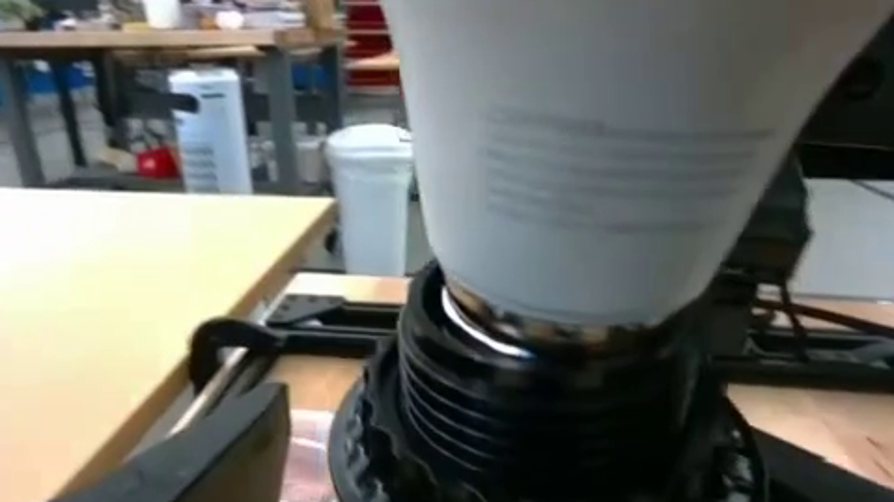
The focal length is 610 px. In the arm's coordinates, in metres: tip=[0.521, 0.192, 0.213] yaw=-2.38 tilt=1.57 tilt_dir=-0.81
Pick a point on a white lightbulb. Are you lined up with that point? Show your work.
White lightbulb: at (600, 150)
Going straight down, the gripper lands: below the picture
Offset right in the picture ≈ 0.007 m
Offset up in the picture ≈ -0.045 m, after correcting for the viewing angle (in raw pixels, the point is above the landing spot)
Picture right, in the arm's axes = (cos(yaw), sin(yaw)) = (cos(-2.38), sin(-2.38)) = (-0.724, -0.690)
Picture up, in the arm's axes = (-sin(yaw), cos(yaw)) = (0.690, -0.724)
Move = offset right · picture right + offset up · picture up = 0.007 · (-0.724, -0.690) + (-0.045) · (0.690, -0.724) = (-0.036, 0.028) m
Goal = tip + move = (0.521, 0.192) + (-0.036, 0.028) = (0.485, 0.220) m
Length of the move = √((-0.036)² + 0.028²) = 0.046 m
Lined up (within 0.02 m)? 0.046 ≥ 0.02, so no
